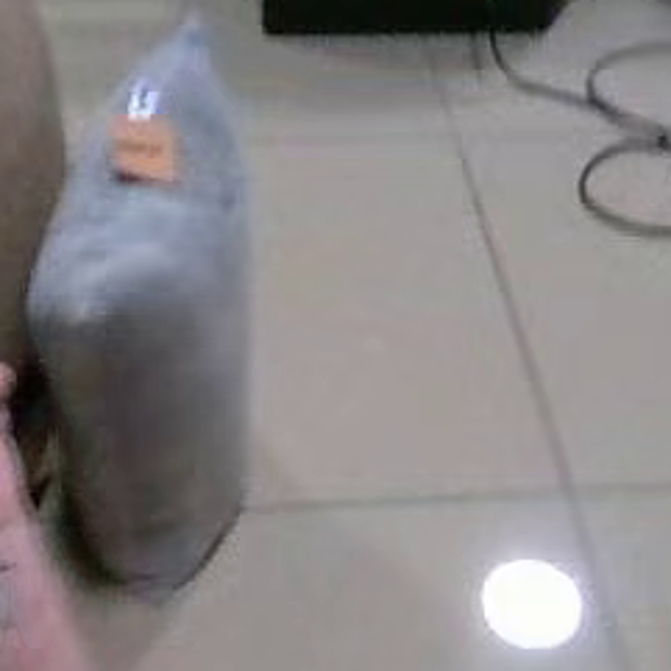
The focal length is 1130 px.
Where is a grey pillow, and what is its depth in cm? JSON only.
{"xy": [140, 321], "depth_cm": 64.5}
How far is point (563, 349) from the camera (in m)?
1.122
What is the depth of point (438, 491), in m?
1.006
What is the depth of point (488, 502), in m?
1.001
